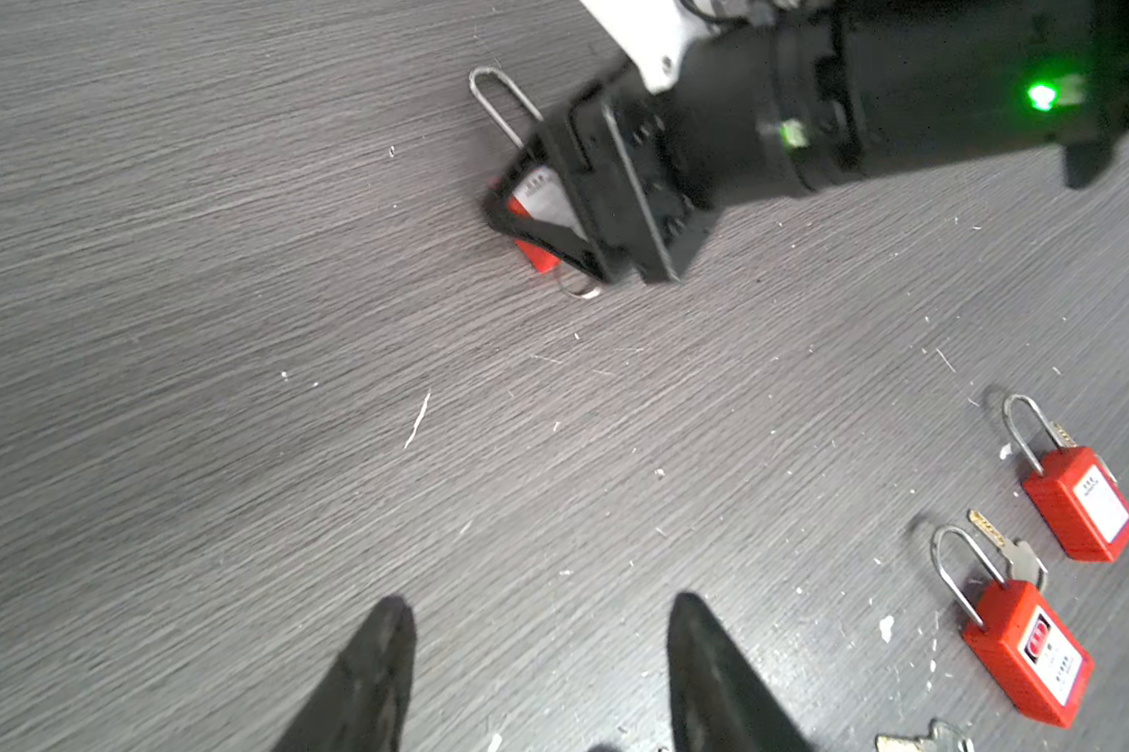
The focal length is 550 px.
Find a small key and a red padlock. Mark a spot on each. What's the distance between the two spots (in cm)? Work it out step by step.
Small key: at (1019, 554), depth ≈ 30.1 cm
Red padlock: at (1073, 492), depth ≈ 30.2 cm
Difference across the image ≈ 4.4 cm
Depth difference = 30.2 − 30.1 = 0.1 cm
Straight-line distance = √(difference across the image² + depth difference²) = √(4.4² + 0.1²) = 4.4 cm
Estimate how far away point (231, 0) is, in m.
0.28
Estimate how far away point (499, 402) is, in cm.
24.9
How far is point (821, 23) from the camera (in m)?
0.15
